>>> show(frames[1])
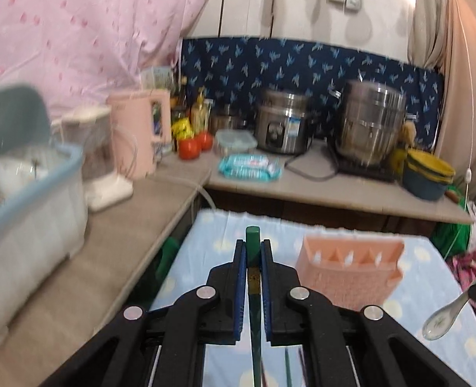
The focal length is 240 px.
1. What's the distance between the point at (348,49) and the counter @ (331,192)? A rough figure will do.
762 mm.
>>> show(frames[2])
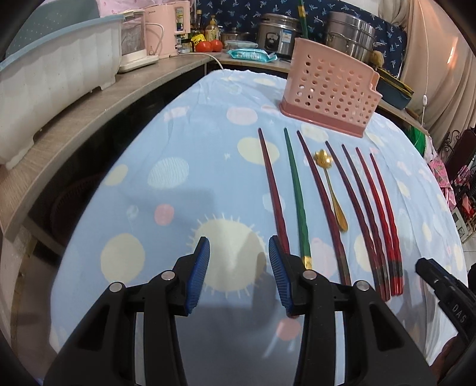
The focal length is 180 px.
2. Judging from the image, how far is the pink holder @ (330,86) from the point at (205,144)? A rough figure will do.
227 mm.
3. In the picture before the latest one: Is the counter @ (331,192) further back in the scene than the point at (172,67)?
No.
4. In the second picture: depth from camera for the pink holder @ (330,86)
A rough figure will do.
239 mm.
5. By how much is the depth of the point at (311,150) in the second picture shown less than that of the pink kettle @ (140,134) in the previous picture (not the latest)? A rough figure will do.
374 mm.
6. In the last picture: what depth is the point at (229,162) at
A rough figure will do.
205 mm.
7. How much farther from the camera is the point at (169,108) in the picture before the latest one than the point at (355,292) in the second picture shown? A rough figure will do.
557 mm.
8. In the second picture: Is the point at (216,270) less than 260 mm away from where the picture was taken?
Yes.
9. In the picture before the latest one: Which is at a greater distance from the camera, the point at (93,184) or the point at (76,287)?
The point at (93,184).
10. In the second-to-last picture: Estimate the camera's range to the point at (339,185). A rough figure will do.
778 mm.
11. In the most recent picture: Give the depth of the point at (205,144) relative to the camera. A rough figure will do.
223 mm.
